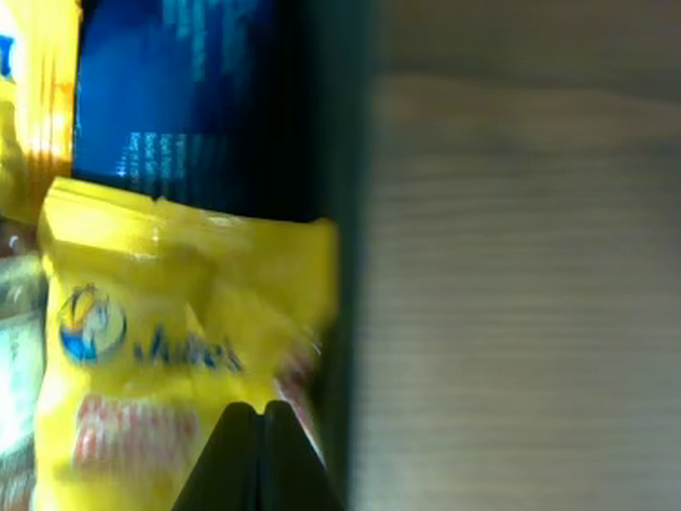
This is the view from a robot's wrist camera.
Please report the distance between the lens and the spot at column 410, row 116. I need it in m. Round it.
0.16 meters
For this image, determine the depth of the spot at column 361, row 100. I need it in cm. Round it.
16 centimeters
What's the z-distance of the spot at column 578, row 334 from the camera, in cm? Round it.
18 centimeters
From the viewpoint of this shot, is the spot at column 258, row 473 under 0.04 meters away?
no
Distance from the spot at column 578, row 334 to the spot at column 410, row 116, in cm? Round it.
8 centimeters
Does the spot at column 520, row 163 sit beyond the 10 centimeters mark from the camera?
yes
